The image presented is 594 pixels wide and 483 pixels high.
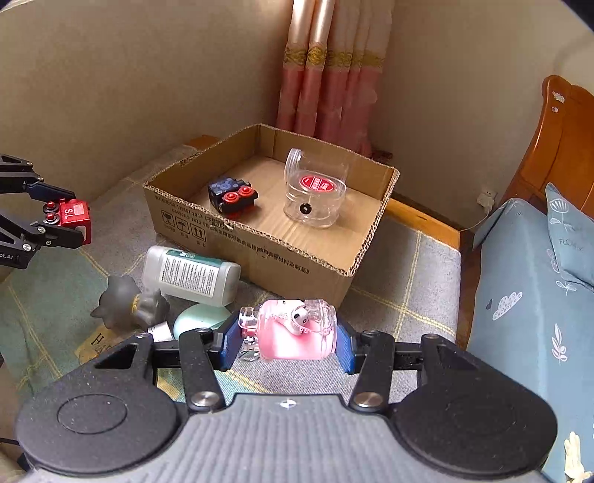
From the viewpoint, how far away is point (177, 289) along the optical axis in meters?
0.234

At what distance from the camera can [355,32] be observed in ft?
1.953

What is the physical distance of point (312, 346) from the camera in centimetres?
12.2

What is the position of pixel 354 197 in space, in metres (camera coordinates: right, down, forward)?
(0.103, -0.091, 0.420)

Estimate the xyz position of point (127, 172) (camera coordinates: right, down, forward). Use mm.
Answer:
(-300, -153, 435)

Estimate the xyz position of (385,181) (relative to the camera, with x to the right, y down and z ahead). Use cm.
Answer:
(15.1, -11.5, 40.3)

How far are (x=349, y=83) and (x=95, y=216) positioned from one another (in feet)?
2.677

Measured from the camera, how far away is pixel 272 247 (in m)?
0.244

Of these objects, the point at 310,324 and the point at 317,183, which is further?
the point at 317,183

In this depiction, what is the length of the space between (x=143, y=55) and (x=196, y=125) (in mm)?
220

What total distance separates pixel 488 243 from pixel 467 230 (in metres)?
0.325

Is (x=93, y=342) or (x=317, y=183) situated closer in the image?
(x=93, y=342)

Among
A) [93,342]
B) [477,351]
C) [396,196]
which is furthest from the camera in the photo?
[396,196]

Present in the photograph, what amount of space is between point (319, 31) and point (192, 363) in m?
0.729

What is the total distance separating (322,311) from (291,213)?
236 millimetres

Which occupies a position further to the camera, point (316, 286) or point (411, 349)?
point (316, 286)

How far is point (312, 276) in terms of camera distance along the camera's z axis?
244 millimetres

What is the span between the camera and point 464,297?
94.5cm

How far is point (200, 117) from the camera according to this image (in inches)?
20.96

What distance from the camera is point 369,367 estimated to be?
0.071 meters

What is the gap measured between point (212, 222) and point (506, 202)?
3.917ft

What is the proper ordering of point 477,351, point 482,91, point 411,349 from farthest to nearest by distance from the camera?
point 482,91, point 477,351, point 411,349

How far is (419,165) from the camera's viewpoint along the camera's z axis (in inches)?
48.01
